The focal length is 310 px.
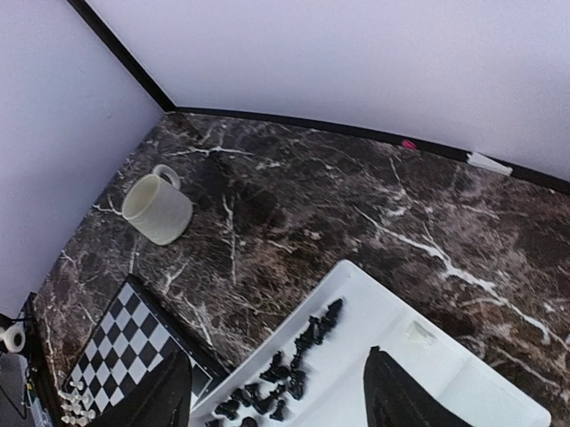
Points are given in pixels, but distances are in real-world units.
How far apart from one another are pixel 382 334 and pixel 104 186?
837 millimetres

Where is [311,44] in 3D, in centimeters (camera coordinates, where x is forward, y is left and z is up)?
(37.9, -4.8, 23.5)

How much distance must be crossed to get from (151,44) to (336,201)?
0.582 metres

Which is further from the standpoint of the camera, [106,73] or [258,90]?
[106,73]

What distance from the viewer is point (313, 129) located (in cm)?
49.8

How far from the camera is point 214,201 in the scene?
50.7 cm

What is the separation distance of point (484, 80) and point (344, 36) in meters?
0.179

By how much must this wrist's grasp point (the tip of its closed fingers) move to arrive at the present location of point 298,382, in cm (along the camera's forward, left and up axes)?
(18.9, -2.2, -12.3)

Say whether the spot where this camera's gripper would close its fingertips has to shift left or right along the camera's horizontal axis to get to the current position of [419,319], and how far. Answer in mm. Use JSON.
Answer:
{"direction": "right", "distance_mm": 133}

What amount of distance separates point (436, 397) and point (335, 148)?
0.359 meters

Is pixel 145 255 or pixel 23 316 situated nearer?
pixel 145 255

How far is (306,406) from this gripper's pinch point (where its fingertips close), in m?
0.231

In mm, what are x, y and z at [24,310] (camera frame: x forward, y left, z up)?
(667, 759, -291)

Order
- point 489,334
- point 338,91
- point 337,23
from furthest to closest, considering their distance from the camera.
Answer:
point 338,91 → point 337,23 → point 489,334

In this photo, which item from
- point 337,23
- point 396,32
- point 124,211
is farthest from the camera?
point 124,211

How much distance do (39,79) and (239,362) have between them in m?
0.810

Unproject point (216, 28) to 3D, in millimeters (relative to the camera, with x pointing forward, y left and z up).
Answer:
(451, 103, 318)

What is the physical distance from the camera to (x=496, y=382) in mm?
196

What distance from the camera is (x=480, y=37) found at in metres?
0.223

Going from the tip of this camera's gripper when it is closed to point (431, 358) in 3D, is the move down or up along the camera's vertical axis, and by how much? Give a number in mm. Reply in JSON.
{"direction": "down", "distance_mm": 87}

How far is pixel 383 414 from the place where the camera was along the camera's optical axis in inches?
3.13

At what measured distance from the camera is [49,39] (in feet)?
1.795

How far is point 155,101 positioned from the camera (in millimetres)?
847

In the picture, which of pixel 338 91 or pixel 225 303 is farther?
pixel 338 91

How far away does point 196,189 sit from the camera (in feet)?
1.805

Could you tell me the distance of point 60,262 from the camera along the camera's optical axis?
0.682 m

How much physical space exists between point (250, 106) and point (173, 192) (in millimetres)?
272
